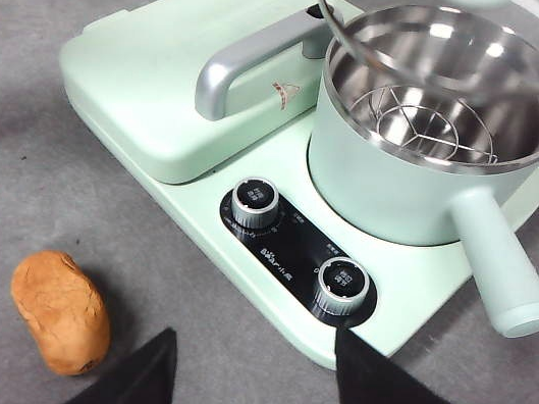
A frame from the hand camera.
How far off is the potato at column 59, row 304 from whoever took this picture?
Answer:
30.5 centimetres.
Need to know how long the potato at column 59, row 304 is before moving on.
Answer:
8.9 centimetres.
